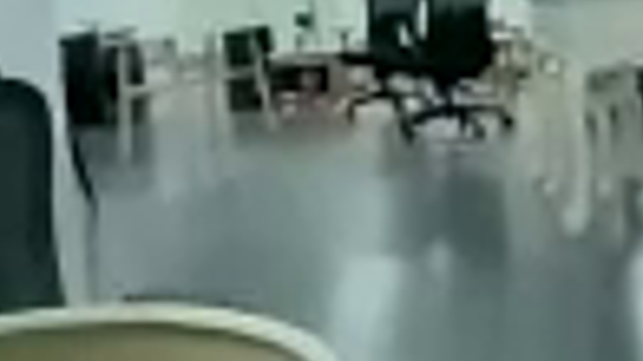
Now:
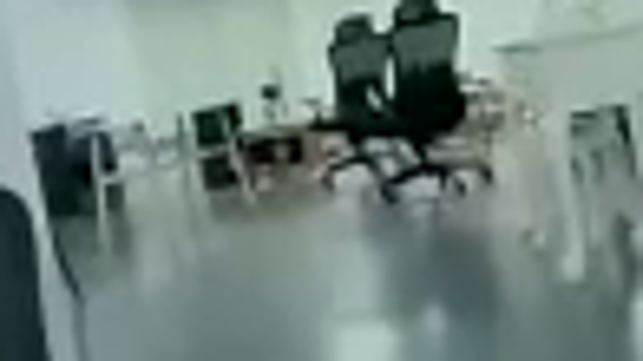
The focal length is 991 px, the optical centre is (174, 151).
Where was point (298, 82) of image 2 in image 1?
[332, 12]
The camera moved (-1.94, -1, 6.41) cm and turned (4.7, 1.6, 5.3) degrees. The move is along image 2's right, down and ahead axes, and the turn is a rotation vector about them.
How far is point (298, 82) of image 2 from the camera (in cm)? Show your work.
Match in image 1: (332, 12)
Lens distortion: small
Corrected for the turn = (332, 12) rotated by (-4.7, -1.6, -5.3) degrees = (293, 82)
Shift in x = 293 − 298 = -5 px, too small to triangulate
Depth ≈ 580.7 cm
